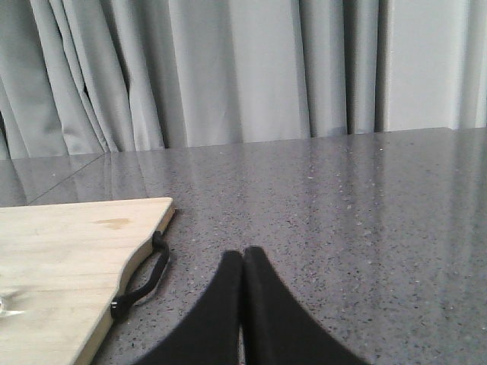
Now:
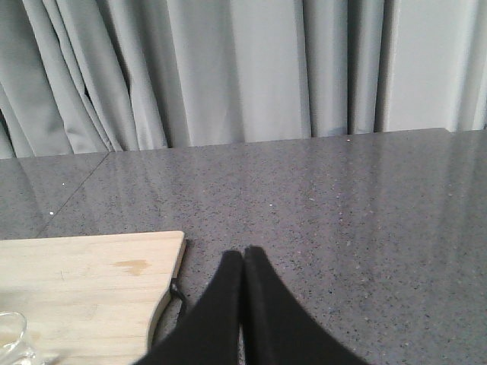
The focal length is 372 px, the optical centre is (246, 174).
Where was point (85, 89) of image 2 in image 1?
[85, 88]
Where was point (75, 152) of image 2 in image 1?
[70, 153]
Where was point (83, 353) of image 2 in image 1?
[45, 288]
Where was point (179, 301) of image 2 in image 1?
[162, 252]
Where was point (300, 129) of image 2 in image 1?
[300, 130]
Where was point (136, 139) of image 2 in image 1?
[133, 140]
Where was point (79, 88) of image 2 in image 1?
[79, 87]
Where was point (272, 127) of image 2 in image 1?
[271, 128]
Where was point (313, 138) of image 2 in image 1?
[312, 137]
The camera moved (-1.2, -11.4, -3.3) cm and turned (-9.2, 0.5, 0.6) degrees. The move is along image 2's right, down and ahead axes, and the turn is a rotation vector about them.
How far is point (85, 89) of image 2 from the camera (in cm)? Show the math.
Match in image 1: (85, 88)
Lens distortion: small
Without the rotation = (85, 88) rotated by (9.2, -0.5, -0.6) degrees = (71, 23)
Disparity in y = 23 - 89 = -66 px
Pixels from centre = 23 - 174 = -151 px
Depth = (focal length · move down - pixels from centre · move ahead) / disparity = (372 · (-11.4) - (-151) · (-3.3)) / (-66) = (-4240.8 - 498.3) / (-66) = -4739.1 / (-66) = 71.8 cm
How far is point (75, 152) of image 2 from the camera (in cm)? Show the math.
Match in image 1: (70, 153)
Lens distortion: small
Without the rotation = (70, 153) rotated by (9.2, -0.5, -0.6) degrees = (62, 94)
Disparity in y = 94 - 152 = -58 px
Pixels from centre = 94 - 174 = -80 px
Depth = (focal length · move down - pixels from centre · move ahead) / disparity = (372 · (-11.4) - (-80) · (-3.3)) / (-58) = (-4240.8 - 264) / (-58) = -4504.8 / (-58) = 77.7 cm
